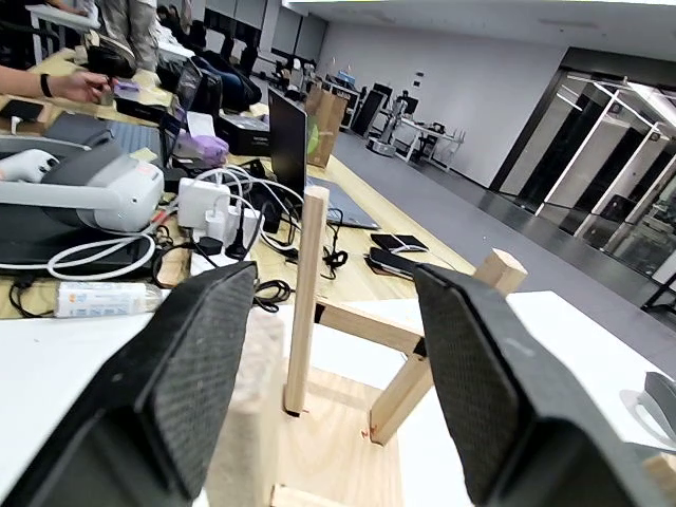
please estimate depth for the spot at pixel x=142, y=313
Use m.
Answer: about 0.385m
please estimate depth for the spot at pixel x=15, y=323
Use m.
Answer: about 0.328m
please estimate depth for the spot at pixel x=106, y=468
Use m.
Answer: about 0.047m
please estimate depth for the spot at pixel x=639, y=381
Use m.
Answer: about 0.648m
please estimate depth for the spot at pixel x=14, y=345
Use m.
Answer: about 0.310m
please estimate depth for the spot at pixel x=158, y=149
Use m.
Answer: about 0.824m
